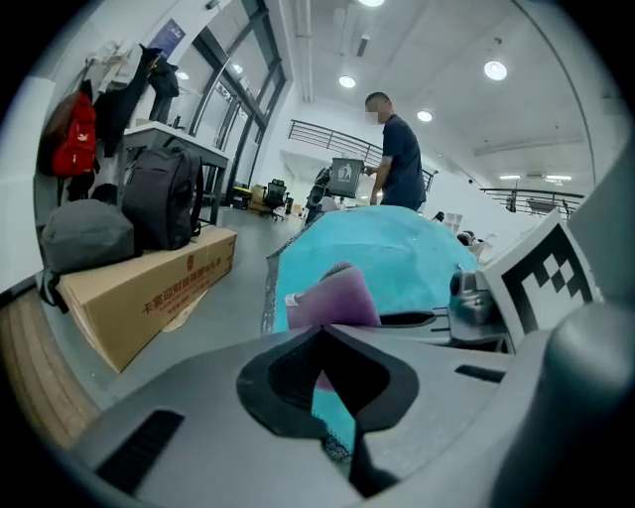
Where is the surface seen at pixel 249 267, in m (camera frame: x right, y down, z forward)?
(-0.525, 0.116, 1.070)

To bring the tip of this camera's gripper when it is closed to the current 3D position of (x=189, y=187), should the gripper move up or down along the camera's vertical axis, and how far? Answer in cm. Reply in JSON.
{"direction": "up", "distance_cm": 30.4}

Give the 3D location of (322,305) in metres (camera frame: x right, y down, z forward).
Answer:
(0.004, 0.050, 0.137)

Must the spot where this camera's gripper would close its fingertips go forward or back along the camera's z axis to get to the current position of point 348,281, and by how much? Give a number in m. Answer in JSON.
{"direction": "forward", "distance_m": 0.022}

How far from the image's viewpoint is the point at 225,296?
0.692 metres

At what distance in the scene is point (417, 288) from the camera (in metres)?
0.270

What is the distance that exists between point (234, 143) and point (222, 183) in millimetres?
2808

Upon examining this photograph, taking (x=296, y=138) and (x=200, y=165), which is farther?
(x=296, y=138)

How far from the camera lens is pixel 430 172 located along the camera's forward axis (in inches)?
192.96

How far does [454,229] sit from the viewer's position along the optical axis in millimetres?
3681

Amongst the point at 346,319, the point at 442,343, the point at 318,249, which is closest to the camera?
the point at 442,343

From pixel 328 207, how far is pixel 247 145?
3117 mm

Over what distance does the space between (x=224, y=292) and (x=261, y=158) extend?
4.595 meters

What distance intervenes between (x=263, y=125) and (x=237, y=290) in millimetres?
4844

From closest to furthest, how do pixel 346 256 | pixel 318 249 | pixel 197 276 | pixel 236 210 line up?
pixel 346 256, pixel 318 249, pixel 197 276, pixel 236 210

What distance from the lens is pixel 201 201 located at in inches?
23.38

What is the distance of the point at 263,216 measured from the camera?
352.2 centimetres

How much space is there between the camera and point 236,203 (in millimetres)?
3549

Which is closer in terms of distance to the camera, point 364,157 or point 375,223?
point 375,223

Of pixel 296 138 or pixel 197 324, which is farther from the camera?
pixel 296 138

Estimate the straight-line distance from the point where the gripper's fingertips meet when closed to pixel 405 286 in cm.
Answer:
23.5

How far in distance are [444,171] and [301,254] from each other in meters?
7.731

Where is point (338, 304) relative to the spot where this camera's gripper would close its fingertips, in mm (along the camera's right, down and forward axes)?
(10, -6, 21)

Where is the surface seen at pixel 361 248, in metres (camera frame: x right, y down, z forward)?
(0.100, -0.008, 0.346)

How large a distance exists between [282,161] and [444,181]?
244.30 inches

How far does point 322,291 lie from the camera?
0.139m

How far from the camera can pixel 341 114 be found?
4.452m
